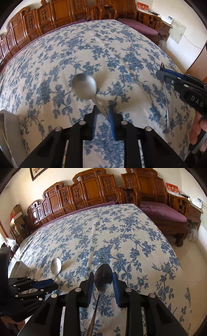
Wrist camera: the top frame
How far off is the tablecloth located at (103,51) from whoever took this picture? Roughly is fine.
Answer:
about 202 millimeters
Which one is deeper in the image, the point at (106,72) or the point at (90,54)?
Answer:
the point at (90,54)
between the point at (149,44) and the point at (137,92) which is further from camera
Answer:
the point at (149,44)
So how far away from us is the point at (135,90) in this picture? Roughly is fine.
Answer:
about 147 millimeters
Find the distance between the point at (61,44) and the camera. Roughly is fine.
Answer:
about 232 millimeters
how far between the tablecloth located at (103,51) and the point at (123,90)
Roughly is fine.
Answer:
about 124 millimeters
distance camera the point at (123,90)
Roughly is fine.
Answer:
about 147 millimeters
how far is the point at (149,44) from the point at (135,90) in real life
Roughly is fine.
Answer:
about 246 millimeters
